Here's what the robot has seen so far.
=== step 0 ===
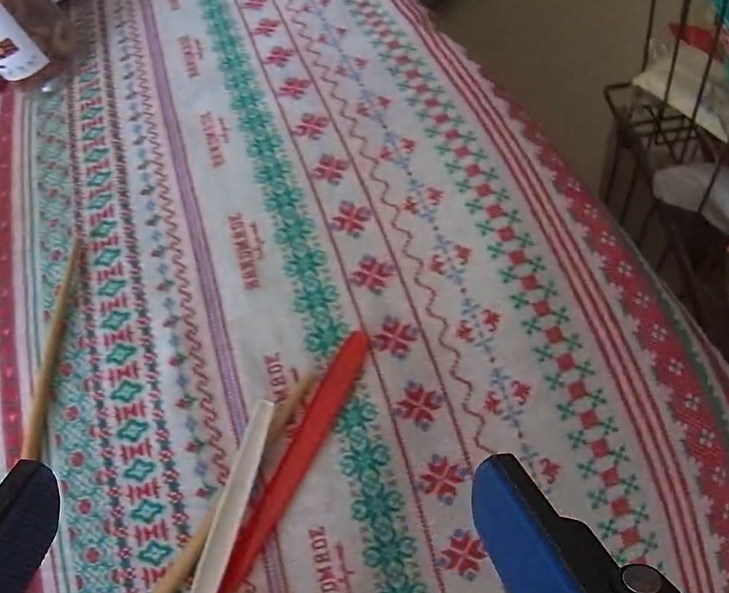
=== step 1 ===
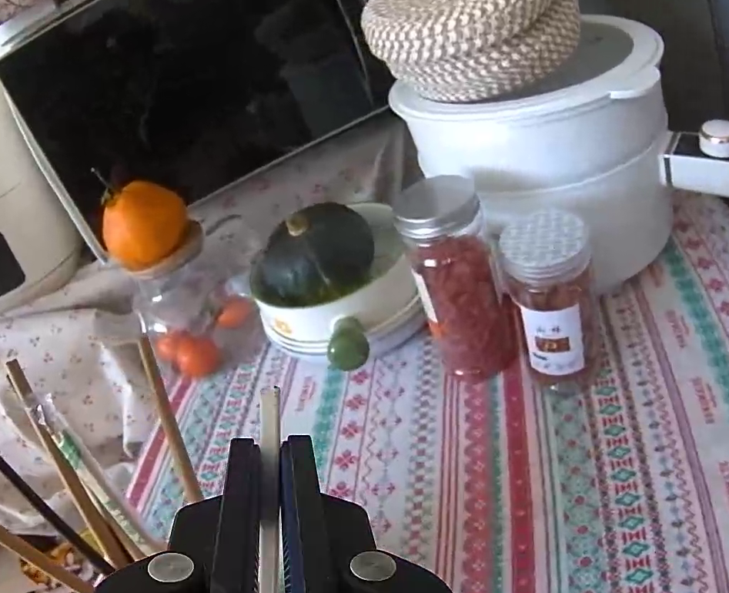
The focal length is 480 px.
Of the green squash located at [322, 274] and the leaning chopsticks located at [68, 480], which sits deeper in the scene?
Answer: green squash
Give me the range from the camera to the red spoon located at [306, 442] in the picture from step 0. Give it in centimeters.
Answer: 21.0
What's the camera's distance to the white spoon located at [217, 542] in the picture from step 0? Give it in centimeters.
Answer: 19.6
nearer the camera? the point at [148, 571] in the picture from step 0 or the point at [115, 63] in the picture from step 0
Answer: point at [148, 571] in the picture from step 0
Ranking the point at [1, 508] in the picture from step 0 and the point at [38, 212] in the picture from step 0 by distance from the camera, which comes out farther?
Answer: point at [38, 212] in the picture from step 0
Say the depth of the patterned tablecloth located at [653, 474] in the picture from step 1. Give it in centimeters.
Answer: 31.7
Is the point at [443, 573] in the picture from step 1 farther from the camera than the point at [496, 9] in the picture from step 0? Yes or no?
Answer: No.
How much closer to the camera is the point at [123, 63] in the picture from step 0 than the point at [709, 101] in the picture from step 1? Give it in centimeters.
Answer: 18.2
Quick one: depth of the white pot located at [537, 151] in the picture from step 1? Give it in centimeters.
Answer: 37.4
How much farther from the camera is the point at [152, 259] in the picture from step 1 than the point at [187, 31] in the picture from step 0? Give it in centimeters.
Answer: 16.8
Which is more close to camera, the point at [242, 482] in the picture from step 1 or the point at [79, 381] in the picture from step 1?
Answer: point at [242, 482] in the picture from step 1
